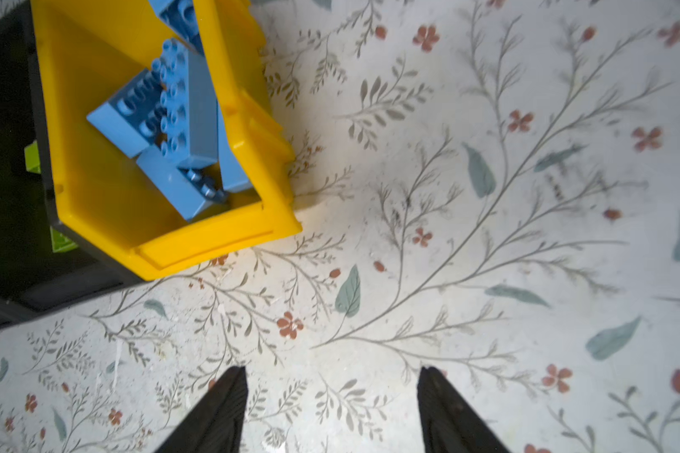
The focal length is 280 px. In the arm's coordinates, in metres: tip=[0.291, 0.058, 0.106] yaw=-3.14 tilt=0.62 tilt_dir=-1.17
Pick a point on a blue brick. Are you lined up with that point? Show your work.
Blue brick: pixel (127, 117)
Where the gripper would land if lowered straight down: (376, 319)
Error right in the image ≈ -0.150 m
Error up in the image ≈ 0.119 m
Image right, in the arm's axes = (cos(yaw), sin(yaw)) = (cos(-3.14), sin(-3.14)) = (-1.000, -0.002)
Image up, in the arm's axes = (-sin(yaw), cos(yaw)) = (0.002, -1.000)
Move = error right · image right + error up · image up = -0.150 · (-1.000, -0.002) + 0.119 · (0.002, -1.000) = (0.150, -0.119) m
Target = tip + move = (0.291, 0.058) + (0.150, -0.119) = (0.441, -0.061) m
Distance to move = √(0.150² + (-0.119)²) = 0.191 m
Lined up (within 0.02 m)? 0.191 ≥ 0.02, so no
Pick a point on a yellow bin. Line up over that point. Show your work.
Yellow bin: pixel (102, 35)
Where the gripper would land if lowered straight down: (376, 319)
Error right in the image ≈ -0.187 m
Error up in the image ≈ 0.183 m
Image right, in the arm's axes = (cos(yaw), sin(yaw)) = (cos(-3.14), sin(-3.14)) = (-1.000, -0.002)
Image up, in the arm's axes = (-sin(yaw), cos(yaw)) = (0.002, -1.000)
Move = error right · image right + error up · image up = -0.187 · (-1.000, -0.002) + 0.183 · (0.002, -1.000) = (0.187, -0.183) m
Target = tip + move = (0.291, 0.058) + (0.187, -0.183) = (0.478, -0.125) m
Distance to move = √(0.187² + (-0.183)²) = 0.262 m
Lined up before the move (within 0.02 m)? 0.262 ≥ 0.02, so no
